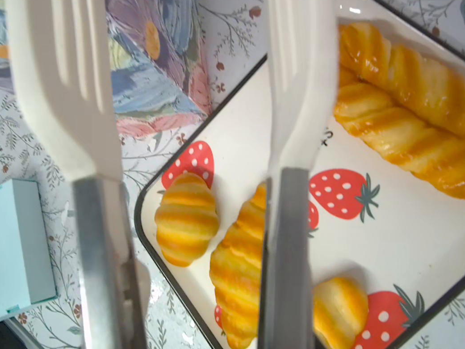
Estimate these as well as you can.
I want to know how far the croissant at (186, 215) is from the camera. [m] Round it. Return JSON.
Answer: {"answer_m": 0.30}
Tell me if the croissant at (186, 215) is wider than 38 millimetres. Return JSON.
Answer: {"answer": true}
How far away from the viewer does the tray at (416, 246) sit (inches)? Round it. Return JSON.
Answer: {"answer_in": 11}
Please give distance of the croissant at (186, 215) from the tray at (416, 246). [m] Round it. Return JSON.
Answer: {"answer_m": 0.21}
